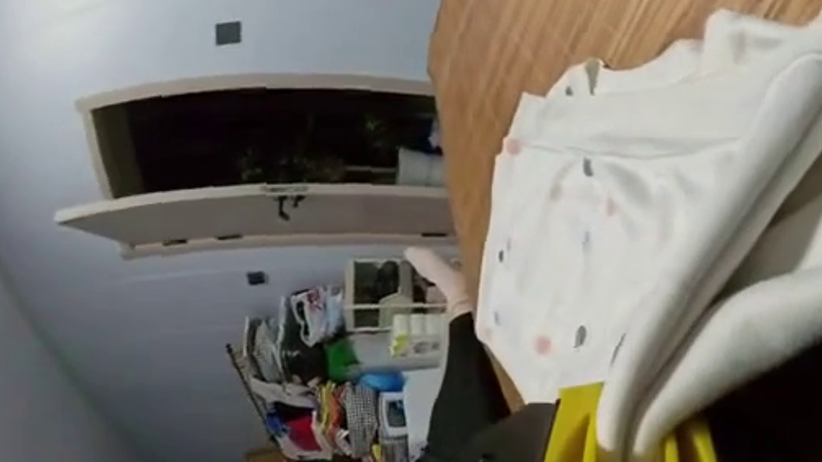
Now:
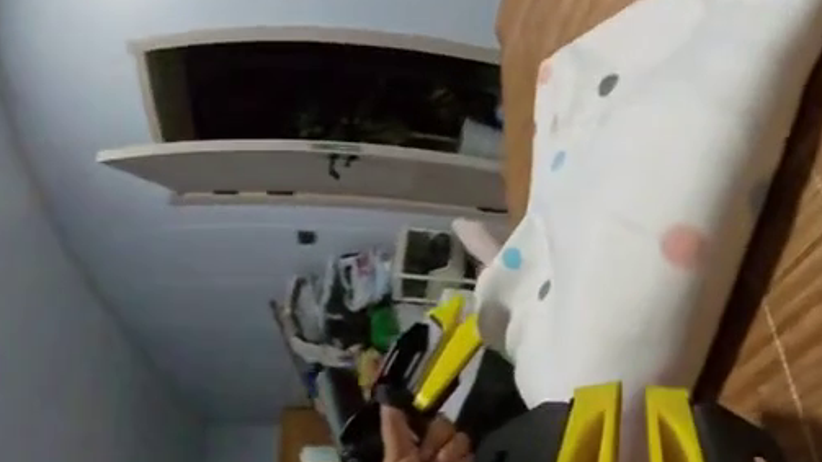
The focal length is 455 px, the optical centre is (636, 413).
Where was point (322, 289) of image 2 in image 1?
[277, 328]
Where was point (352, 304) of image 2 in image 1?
[307, 339]
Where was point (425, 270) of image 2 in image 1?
[375, 299]
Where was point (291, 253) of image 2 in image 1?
[244, 296]
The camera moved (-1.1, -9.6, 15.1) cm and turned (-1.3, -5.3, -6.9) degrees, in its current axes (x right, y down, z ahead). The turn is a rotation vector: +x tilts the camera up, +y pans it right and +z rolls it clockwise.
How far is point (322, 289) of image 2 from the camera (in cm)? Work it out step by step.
Same point in image 1: (277, 328)
Lens distortion: too large to triangulate
Depth by eye ≈ 290.6 cm
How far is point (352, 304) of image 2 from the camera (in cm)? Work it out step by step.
Same point in image 1: (307, 339)
Lens distortion: too large to triangulate
Depth by eye ≈ 283.2 cm
